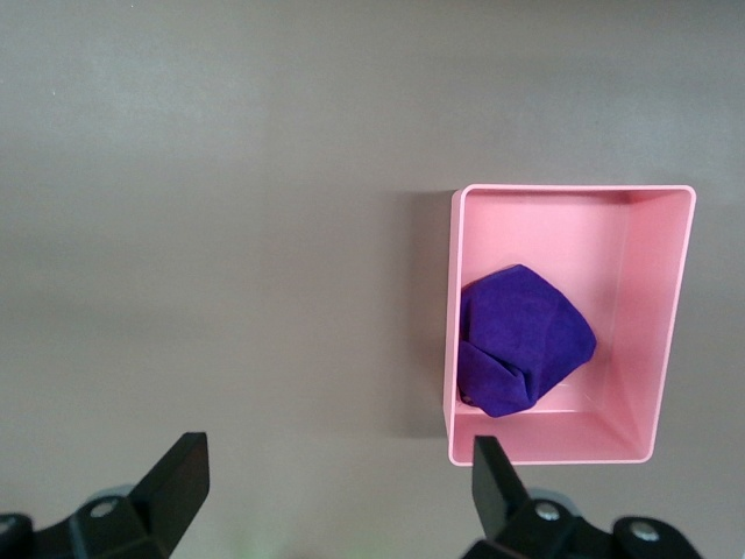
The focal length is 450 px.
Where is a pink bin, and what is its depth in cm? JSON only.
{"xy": [609, 245], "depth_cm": 57.2}
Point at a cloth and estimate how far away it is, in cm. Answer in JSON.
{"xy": [526, 337], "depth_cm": 55.5}
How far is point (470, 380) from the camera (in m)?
0.572
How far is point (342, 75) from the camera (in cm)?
51.5
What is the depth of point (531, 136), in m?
0.536
